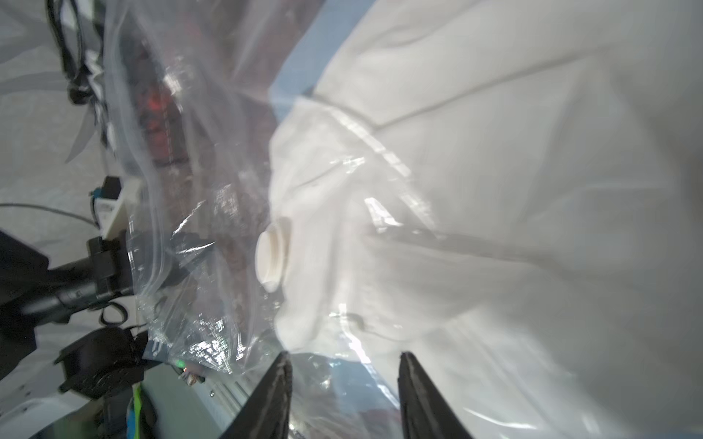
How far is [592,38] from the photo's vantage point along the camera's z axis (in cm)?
8.5

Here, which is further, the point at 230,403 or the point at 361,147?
the point at 230,403

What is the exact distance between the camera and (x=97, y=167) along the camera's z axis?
1.969ft

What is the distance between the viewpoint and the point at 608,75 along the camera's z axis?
85 millimetres

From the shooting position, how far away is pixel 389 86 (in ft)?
0.388

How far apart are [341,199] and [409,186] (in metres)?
0.039

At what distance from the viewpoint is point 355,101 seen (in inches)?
5.06

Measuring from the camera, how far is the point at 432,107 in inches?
4.35

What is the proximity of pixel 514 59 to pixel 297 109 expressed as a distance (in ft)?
0.345

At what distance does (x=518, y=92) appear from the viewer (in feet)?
0.319

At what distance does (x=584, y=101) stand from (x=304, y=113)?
0.121 m

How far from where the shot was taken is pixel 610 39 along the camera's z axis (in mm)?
83

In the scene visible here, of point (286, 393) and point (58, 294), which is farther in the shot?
point (58, 294)

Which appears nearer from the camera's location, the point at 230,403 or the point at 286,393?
the point at 286,393

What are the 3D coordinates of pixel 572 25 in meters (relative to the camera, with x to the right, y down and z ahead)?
(0.080, -0.065, 0.087)

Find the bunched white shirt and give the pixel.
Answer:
(494, 190)

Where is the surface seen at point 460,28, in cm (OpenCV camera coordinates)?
(4.7, -7.3, 10.1)

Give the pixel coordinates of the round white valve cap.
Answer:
(272, 258)

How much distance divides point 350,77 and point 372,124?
0.027m
